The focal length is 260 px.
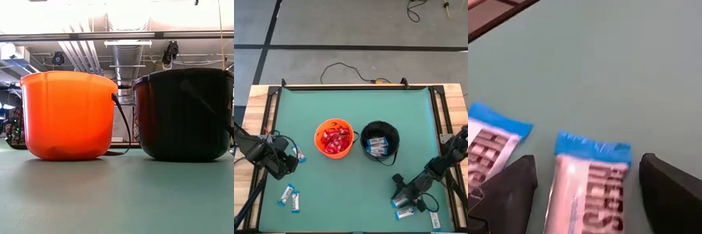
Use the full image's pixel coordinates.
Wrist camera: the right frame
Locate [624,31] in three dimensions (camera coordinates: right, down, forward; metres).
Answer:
(0.026, -0.056, 0.172)

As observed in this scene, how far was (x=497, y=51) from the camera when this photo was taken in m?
0.164

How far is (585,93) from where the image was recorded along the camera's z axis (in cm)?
13.7

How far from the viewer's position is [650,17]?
182 millimetres

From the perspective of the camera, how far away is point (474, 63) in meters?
0.159

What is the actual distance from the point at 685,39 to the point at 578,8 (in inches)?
3.15

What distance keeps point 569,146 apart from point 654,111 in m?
0.046

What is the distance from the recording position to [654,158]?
10.2 centimetres

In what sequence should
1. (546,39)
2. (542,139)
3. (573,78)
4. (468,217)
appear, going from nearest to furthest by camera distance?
(468,217) < (542,139) < (573,78) < (546,39)

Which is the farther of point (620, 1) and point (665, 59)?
point (620, 1)

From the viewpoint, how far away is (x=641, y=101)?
0.132 meters

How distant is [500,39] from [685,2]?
0.446ft

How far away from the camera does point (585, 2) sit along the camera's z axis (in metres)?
0.200

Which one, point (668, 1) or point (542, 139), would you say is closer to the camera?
point (542, 139)

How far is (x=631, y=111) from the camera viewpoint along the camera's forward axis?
12.8cm

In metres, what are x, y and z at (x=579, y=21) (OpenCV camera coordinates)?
(-0.004, -0.066, 0.182)

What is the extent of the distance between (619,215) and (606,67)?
0.084m

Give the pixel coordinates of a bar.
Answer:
(585, 214)
